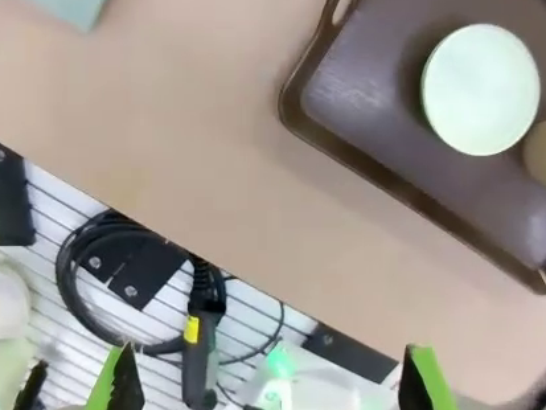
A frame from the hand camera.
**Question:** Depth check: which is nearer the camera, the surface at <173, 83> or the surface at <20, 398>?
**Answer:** surface at <173, 83>

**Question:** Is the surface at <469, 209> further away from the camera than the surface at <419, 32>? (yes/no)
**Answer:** Yes

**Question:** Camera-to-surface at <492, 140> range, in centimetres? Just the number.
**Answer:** 39.7

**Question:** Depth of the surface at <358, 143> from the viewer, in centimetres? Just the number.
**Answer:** 44.2

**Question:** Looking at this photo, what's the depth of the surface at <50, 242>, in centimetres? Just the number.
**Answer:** 60.8

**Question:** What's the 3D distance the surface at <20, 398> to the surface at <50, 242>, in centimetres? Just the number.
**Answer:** 21.5

